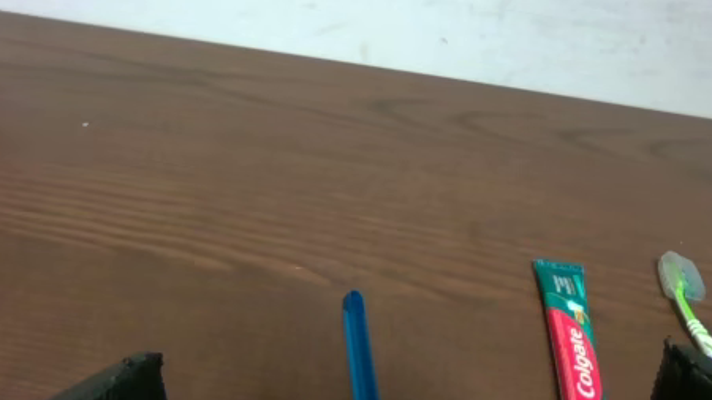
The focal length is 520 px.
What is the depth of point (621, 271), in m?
0.369
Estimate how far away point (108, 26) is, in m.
0.585
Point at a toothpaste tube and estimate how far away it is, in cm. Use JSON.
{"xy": [560, 277], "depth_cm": 33.8}
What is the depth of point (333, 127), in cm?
47.5
